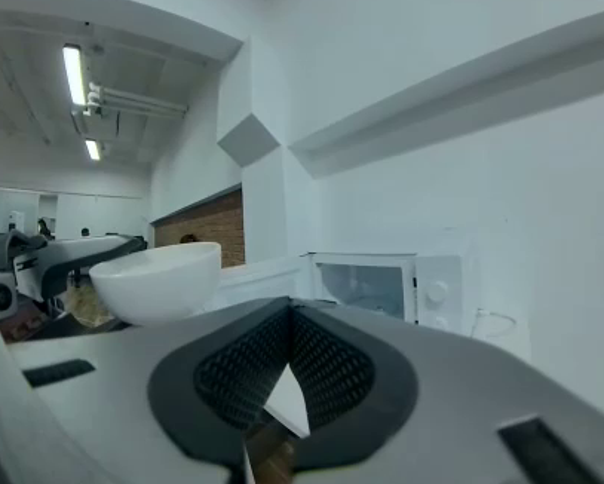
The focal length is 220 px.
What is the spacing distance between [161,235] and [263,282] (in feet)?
14.752

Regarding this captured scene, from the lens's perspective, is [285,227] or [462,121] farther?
[285,227]

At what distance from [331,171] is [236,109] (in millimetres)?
548

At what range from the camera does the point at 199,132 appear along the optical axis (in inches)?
75.14

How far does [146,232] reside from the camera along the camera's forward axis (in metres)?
4.513

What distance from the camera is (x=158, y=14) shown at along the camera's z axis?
56.7cm

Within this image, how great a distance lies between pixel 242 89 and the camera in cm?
86.2

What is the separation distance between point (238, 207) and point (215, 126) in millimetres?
726

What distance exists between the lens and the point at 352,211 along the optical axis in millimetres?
898

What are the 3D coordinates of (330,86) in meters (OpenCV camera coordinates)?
(0.114, -0.574, 0.706)

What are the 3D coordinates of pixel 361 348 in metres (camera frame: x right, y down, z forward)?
(0.020, 0.036, 0.075)

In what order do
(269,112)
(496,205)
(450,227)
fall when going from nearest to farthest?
(496,205) → (450,227) → (269,112)

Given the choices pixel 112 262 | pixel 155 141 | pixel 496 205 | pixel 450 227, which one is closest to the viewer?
pixel 112 262

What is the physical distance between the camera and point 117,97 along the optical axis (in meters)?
1.832

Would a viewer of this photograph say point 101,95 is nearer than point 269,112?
No

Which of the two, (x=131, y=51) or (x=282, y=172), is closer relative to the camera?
(x=282, y=172)

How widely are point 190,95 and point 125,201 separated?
3.390 m

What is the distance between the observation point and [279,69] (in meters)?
0.892

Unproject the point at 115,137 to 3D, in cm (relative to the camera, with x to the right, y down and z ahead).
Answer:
(-309.7, -156.2, 271.3)

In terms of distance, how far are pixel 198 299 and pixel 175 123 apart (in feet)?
12.010

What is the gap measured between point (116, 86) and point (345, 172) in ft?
11.012

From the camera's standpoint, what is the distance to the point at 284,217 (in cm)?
93.6

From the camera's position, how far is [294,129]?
34.44 inches
